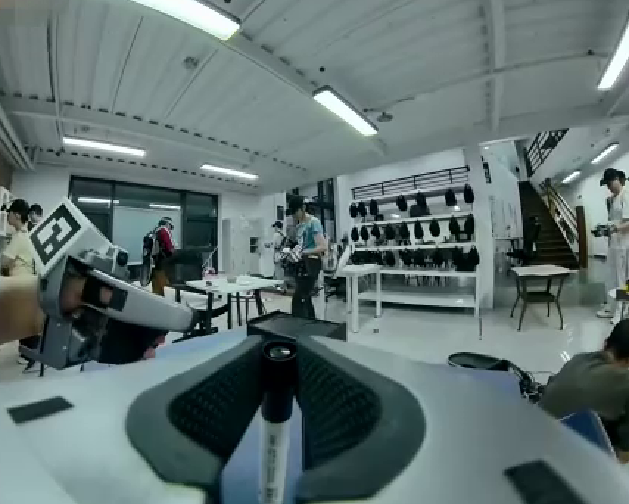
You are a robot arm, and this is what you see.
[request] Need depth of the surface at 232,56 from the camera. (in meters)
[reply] 1.452
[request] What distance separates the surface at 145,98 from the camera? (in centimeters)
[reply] 167.0
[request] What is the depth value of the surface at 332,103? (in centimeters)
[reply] 187.9
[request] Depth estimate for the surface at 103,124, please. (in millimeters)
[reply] 1673
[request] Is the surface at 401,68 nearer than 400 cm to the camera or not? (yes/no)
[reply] yes
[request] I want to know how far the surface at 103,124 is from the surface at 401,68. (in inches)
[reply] 137.8
